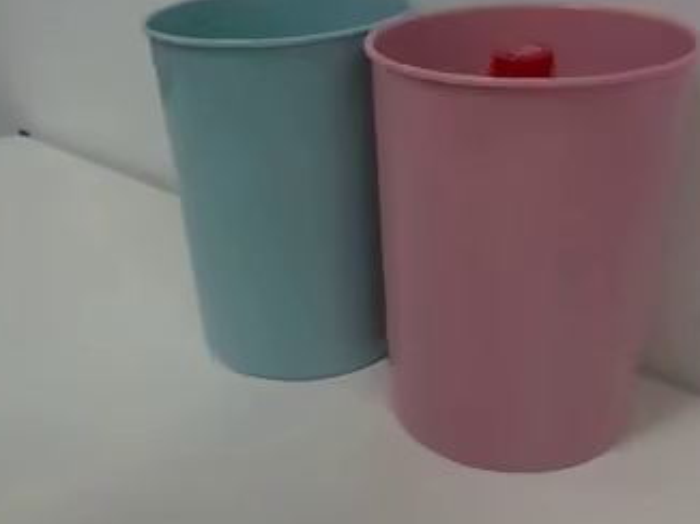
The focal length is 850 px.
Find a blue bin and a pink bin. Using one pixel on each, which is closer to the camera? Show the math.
Blue bin: at (271, 127), depth ≈ 47.3 cm
Pink bin: at (522, 260), depth ≈ 40.9 cm
Depths: 40.9 < 47.3
Answer: pink bin
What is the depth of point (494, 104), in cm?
36.6
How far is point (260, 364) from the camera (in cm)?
57.0
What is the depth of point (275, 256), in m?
0.52
